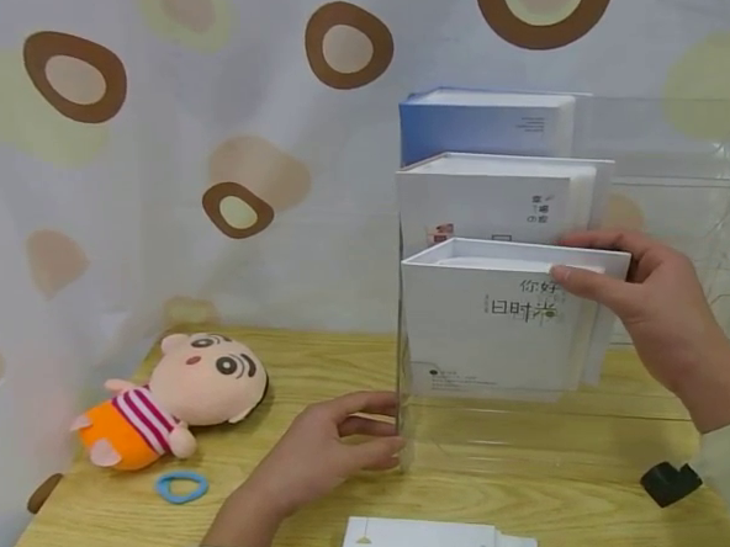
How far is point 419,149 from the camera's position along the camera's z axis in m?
0.489

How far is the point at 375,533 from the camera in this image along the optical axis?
1.685 ft

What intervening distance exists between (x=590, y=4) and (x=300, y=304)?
47.8 cm

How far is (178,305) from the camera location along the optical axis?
0.780m

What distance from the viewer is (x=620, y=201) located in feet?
1.865

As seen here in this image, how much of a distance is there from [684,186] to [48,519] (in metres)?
0.680

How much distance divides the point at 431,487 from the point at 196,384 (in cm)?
25.6

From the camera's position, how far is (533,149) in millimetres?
462

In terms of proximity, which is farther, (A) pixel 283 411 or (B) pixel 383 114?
(A) pixel 283 411

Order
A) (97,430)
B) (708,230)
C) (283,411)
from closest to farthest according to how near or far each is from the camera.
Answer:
(708,230) < (97,430) < (283,411)

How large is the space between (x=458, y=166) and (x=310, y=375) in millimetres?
360

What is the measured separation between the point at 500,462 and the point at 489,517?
0.206 feet

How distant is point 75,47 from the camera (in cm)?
49.0

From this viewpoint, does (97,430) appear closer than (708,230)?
No

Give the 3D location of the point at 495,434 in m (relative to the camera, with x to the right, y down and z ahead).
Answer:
(0.132, 0.183, 0.604)

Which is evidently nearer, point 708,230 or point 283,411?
point 708,230

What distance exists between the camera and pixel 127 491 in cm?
62.1

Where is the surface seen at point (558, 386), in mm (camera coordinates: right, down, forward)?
(179, 117, 542)

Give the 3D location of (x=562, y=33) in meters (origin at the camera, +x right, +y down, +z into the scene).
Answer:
(0.155, -0.209, 0.474)

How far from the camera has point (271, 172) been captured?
2.040ft

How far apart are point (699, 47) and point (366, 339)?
48.8cm

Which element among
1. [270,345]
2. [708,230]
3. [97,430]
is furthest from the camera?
[270,345]

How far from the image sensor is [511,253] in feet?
1.531
